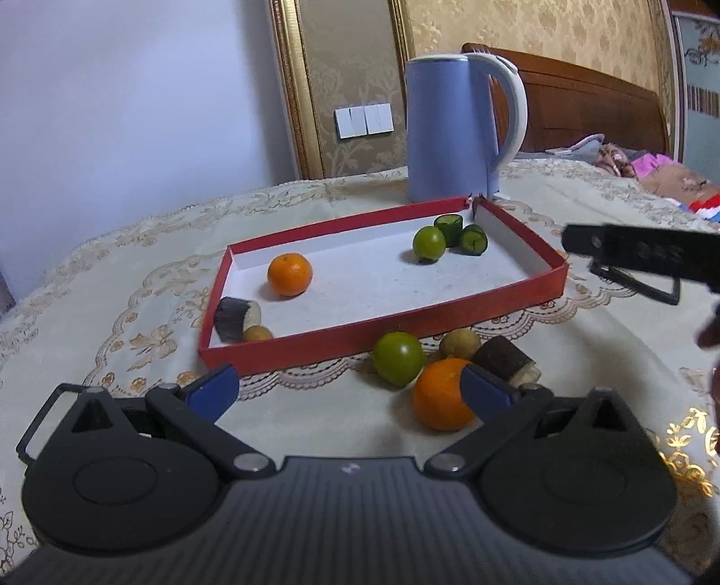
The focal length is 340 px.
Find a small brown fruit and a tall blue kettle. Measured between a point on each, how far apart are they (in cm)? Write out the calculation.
Small brown fruit: at (257, 334), depth ≈ 24.6 cm
Tall blue kettle: at (450, 131), depth ≈ 41.4 cm
Gap across the image ≈ 32.5 cm
Depth gap = 41.4 − 24.6 = 16.8 cm
Total distance = √(gap across the image² + depth gap²) = √(32.5² + 16.8²) = 36.6 cm
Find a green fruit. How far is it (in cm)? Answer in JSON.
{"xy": [429, 244], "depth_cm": 33.3}
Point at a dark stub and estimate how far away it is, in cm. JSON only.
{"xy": [503, 362], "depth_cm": 18.2}
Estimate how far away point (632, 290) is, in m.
0.25
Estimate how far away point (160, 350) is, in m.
0.28
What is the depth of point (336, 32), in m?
0.76
